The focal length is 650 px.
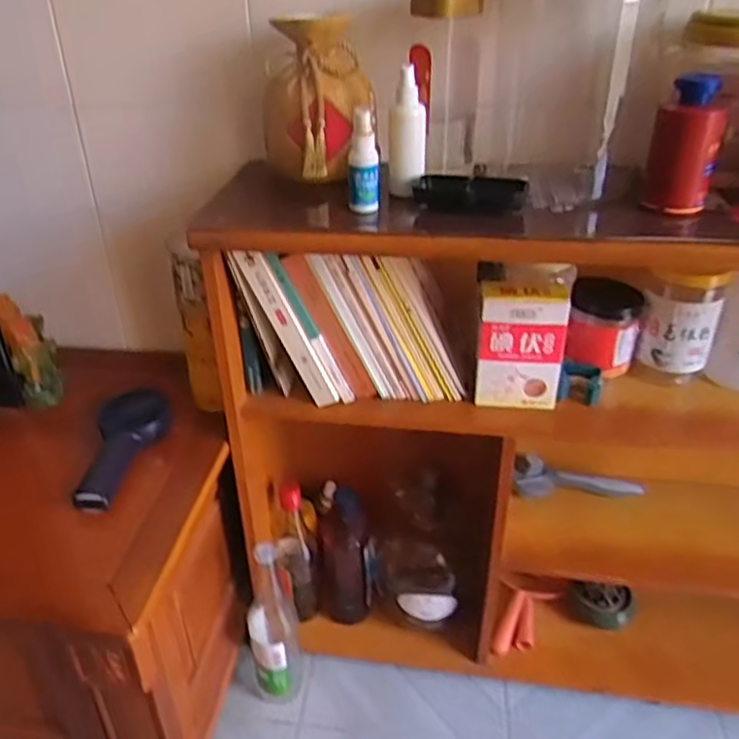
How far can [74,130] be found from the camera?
85.4 centimetres

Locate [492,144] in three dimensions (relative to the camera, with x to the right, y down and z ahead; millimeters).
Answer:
(135, -249, 718)

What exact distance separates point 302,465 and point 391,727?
0.399 metres

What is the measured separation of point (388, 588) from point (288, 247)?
1.988 ft

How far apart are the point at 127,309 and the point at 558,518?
28.56 inches

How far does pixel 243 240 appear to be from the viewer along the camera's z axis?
2.109ft

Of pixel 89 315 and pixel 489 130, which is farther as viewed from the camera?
pixel 89 315

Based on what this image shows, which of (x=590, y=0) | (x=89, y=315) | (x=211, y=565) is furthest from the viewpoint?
(x=89, y=315)

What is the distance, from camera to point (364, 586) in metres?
1.040

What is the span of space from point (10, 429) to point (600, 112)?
2.810 ft

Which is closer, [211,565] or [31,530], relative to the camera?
[31,530]

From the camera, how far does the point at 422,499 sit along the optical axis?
971 millimetres

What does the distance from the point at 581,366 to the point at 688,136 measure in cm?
29.6

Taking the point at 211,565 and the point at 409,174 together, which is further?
the point at 211,565

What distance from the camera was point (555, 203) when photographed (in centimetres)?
68.7

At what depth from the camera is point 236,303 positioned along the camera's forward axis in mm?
747

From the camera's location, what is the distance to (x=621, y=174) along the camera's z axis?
0.702 meters

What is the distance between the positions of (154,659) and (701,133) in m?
0.768

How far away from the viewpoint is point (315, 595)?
105.3 cm

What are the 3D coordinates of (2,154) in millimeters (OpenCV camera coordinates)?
(-508, -297, 861)

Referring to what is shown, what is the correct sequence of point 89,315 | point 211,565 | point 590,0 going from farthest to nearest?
point 89,315, point 211,565, point 590,0

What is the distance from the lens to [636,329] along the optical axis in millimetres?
813

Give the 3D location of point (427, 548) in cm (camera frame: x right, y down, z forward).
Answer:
(8.5, 26.7, 100.3)
